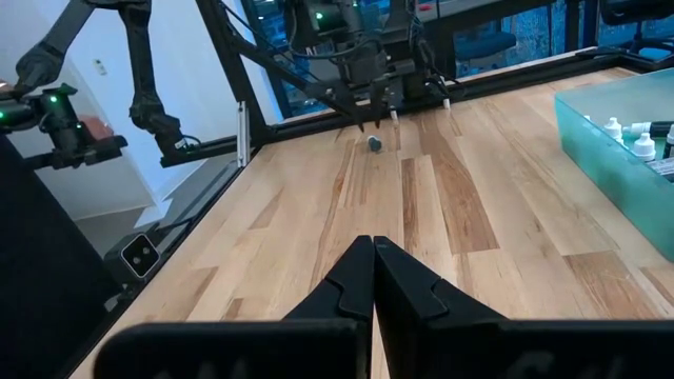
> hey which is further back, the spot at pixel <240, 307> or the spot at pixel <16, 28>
The spot at pixel <16, 28>.
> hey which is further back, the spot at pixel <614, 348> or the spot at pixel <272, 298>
The spot at pixel <272, 298>.
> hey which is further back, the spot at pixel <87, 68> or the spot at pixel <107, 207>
The spot at pixel <107, 207>.
